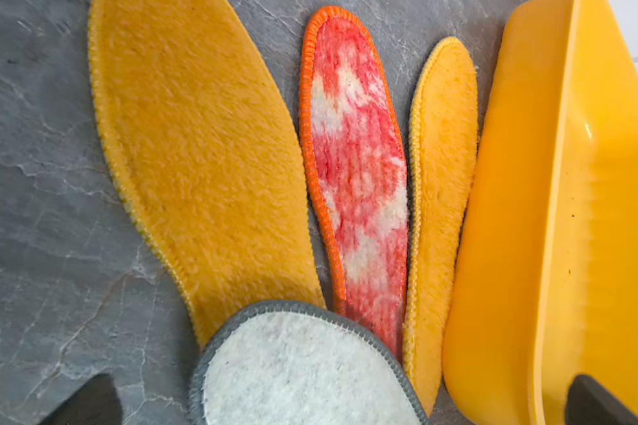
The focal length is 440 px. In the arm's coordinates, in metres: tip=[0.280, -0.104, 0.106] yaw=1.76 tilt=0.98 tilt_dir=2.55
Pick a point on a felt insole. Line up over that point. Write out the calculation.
Felt insole: at (320, 416)
Spot straight below the gripper: (162, 332)
Offset right in the picture ≈ 0.060 m
Offset up in the picture ≈ -0.037 m
Picture right, in the arm's axes = (cos(yaw), sin(yaw)) = (cos(1.76), sin(1.76)) = (-0.188, 0.982)
Picture up, in the arm's axes = (-sin(yaw), cos(yaw)) = (-0.982, -0.188)
Move = offset right × picture right + offset up × picture up = 0.060 × (-0.188, 0.982) + (-0.037) × (-0.982, -0.188) = (0.025, 0.066) m
Goal = tip + move = (0.280, -0.104) + (0.025, 0.066) = (0.305, -0.038) m
Length of the move = √(0.025² + 0.066²) = 0.071 m
Lined up before the move (within 0.02 m)? 0.071 ≥ 0.02, so no
